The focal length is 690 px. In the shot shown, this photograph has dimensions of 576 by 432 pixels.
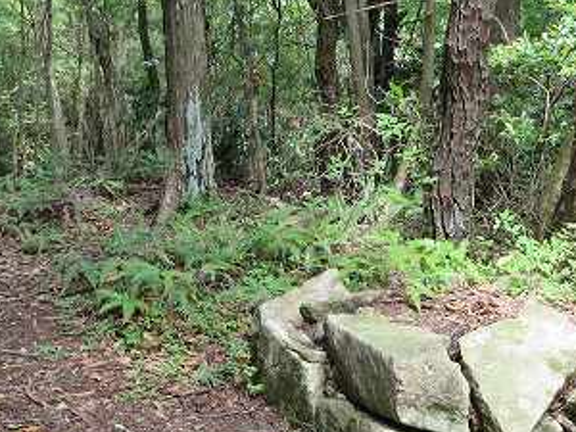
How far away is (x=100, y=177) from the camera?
8658 millimetres

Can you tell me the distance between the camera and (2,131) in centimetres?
1610

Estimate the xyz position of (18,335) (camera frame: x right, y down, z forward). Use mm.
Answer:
(-2193, 965, 5390)

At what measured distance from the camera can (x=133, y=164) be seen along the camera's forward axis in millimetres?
9333

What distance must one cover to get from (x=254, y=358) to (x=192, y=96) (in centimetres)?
345

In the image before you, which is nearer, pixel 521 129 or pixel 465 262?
pixel 465 262

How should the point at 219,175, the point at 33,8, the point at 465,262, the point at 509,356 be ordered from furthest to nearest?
the point at 33,8, the point at 219,175, the point at 465,262, the point at 509,356

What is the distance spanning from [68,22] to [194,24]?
911cm

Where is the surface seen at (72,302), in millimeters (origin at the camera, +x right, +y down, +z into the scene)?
(-1892, 753, 5855)

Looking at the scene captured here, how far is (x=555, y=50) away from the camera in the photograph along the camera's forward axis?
5.83 meters

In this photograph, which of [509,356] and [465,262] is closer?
[509,356]

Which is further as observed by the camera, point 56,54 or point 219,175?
point 56,54

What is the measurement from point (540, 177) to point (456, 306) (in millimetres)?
3298

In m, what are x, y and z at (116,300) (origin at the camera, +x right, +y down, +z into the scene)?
(-1.39, 0.68, 5.44)

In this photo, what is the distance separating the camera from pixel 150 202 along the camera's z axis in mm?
8100

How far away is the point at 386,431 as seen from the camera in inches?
154

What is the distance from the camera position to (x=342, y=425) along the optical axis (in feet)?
13.6

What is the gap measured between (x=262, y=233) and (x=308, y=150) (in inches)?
83.2

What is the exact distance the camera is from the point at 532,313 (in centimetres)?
448

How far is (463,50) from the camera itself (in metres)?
5.69

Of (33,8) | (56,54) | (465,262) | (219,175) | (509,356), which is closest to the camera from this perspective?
(509,356)

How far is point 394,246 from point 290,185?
3580 mm

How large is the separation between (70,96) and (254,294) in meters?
12.6
